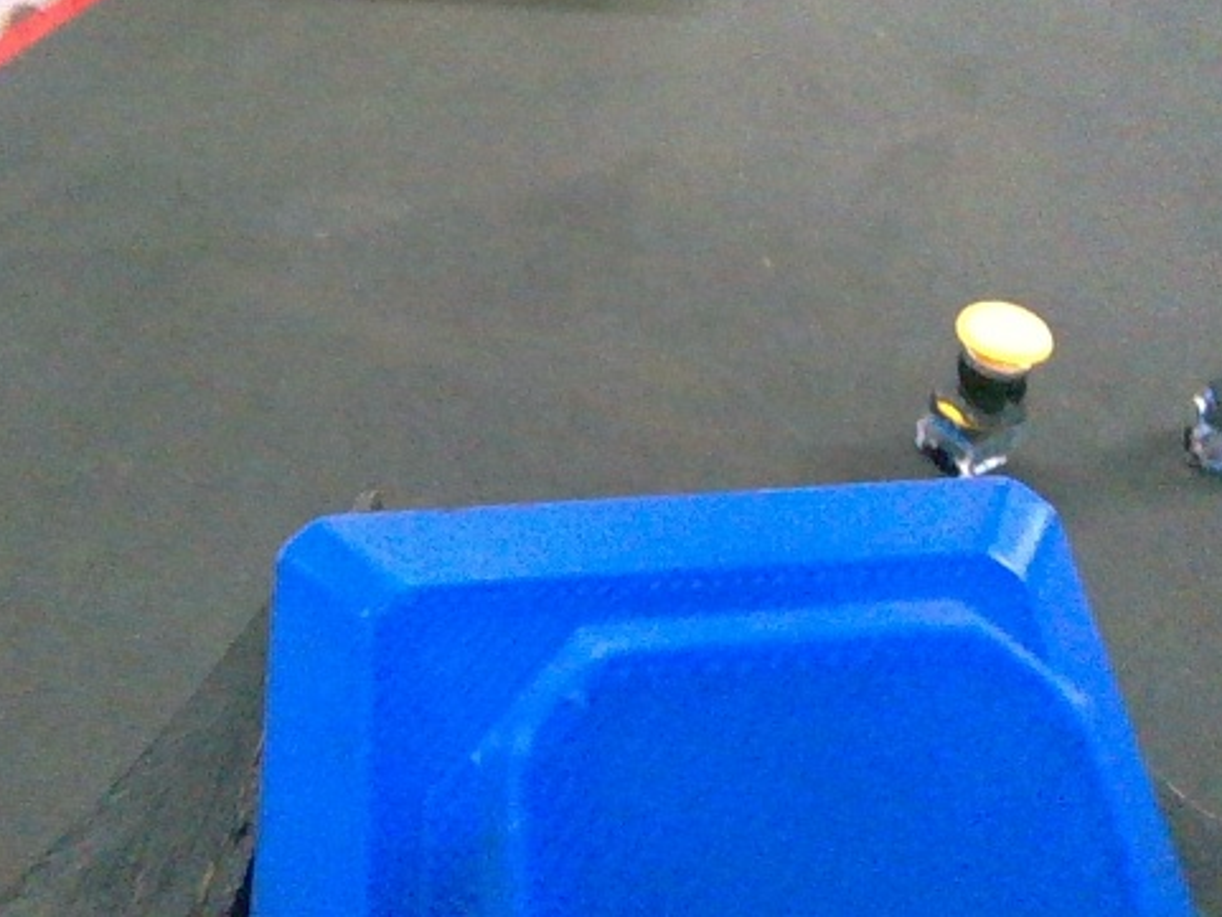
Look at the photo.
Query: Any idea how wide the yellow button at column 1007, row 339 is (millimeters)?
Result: My estimate is 37 millimeters.
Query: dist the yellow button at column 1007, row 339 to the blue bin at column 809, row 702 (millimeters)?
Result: About 438 millimeters.
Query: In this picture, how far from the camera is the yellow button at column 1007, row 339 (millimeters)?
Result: 452 millimeters from the camera.
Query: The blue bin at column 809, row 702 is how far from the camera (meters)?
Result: It's roughly 0.059 meters from the lens.
